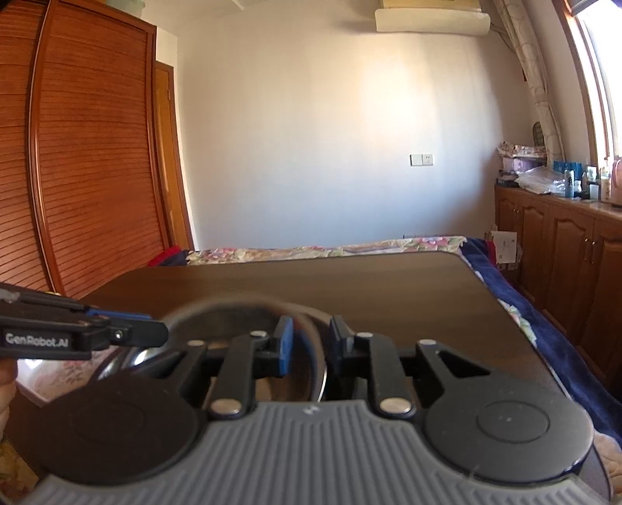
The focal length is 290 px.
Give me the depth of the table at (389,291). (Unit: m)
0.318
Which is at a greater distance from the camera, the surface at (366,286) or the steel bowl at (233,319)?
surface at (366,286)
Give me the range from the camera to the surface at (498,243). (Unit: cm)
161.5
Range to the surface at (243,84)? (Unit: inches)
74.2
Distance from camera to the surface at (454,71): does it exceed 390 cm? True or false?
false
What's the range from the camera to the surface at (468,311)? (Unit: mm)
250
